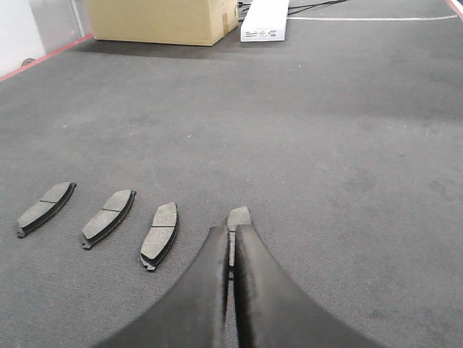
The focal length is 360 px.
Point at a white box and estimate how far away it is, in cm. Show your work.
Position in the image: (264, 25)
Opposite edges: (244, 21), (286, 21)
Span in the image = 286 - 244 = 42 px
Actual span ≈ 13.8 cm
Depth = focal length · actual span / span in the image = 360 · 13.8 / 42 = 118.3 cm
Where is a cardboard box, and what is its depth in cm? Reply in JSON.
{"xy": [179, 22], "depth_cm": 113.3}
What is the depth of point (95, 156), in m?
0.655
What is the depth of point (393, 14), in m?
1.290
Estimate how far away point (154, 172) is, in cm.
59.8
